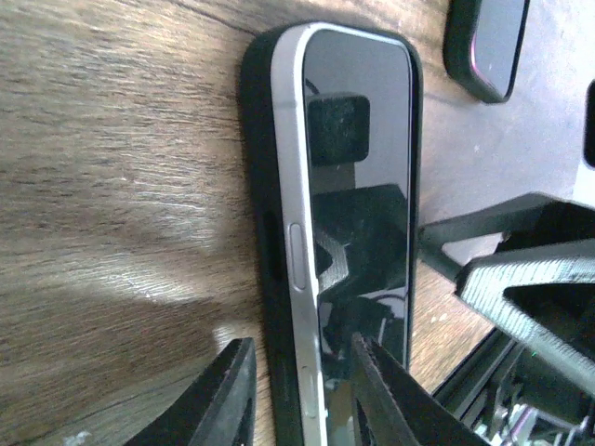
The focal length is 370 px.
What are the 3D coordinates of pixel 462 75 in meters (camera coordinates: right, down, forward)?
(0.075, -0.070, 0.167)

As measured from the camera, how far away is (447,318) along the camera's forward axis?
23.5 centimetres

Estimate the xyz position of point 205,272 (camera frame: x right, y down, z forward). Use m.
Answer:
(-0.024, 0.012, 0.091)

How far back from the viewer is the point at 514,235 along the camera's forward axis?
0.187m

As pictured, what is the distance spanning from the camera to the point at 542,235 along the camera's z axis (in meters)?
0.180

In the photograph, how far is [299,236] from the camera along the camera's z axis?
8.9 centimetres

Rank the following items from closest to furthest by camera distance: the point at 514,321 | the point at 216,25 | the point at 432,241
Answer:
1. the point at 216,25
2. the point at 514,321
3. the point at 432,241

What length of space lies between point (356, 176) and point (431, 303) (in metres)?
0.135

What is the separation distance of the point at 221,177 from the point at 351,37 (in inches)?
1.90

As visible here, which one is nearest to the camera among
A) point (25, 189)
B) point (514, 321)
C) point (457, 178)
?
point (25, 189)

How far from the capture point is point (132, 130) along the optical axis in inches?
2.84

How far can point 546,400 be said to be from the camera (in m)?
0.379

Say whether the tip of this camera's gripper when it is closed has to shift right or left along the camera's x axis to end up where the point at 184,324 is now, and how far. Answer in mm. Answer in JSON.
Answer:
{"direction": "left", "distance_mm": 29}

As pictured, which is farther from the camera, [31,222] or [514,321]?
[514,321]

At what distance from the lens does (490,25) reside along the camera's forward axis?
0.545 ft

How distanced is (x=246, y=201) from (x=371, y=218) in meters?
0.040

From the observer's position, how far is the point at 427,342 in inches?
8.46

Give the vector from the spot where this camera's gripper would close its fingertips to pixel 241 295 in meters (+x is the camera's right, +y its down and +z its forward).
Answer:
(-0.017, -0.016, 0.006)

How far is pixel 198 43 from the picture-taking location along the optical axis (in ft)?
0.259

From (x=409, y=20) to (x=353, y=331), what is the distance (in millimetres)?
118

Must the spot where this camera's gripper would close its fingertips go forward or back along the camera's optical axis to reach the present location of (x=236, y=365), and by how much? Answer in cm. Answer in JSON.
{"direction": "back", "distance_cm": 2.0}

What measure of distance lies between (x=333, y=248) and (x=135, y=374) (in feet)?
0.186

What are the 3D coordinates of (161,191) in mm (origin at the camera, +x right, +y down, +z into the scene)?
(-30, -7, 79)

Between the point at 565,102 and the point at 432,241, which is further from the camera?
the point at 565,102

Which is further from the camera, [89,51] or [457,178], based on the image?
[457,178]

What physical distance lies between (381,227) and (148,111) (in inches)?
3.04

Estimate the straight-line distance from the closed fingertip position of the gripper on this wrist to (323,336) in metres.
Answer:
0.010
